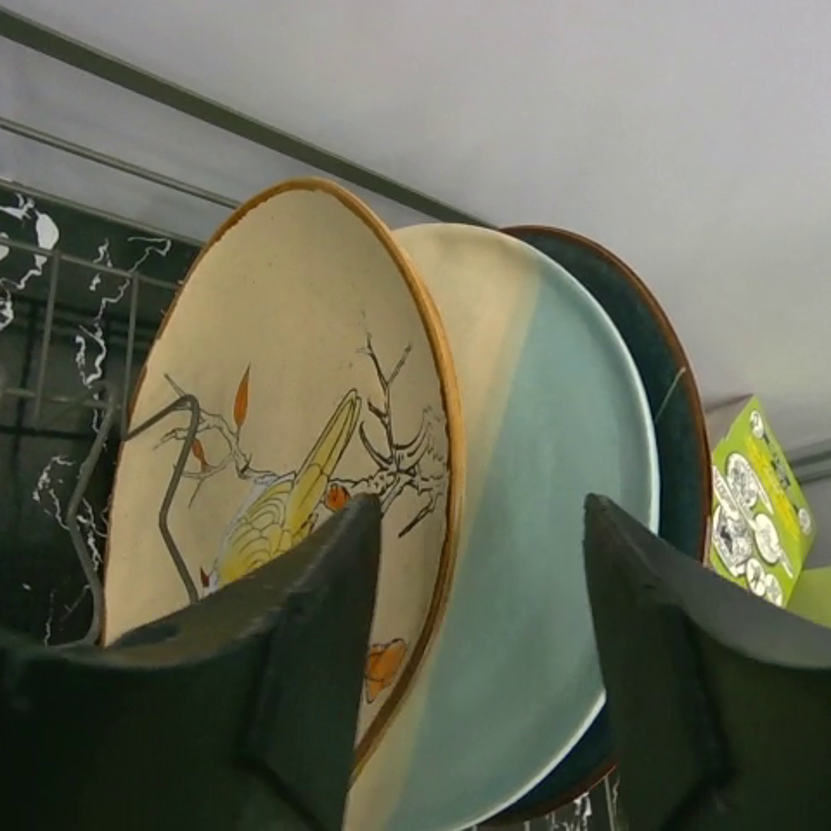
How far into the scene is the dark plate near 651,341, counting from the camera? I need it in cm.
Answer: 19.7cm.
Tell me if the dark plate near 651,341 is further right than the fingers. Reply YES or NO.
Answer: YES.
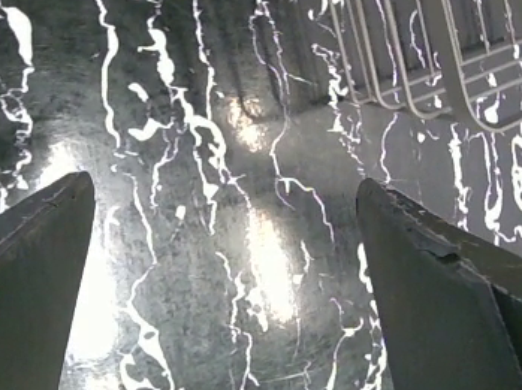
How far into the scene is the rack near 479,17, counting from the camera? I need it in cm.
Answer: 44.1cm.
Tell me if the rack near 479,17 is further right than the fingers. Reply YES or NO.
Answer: YES.
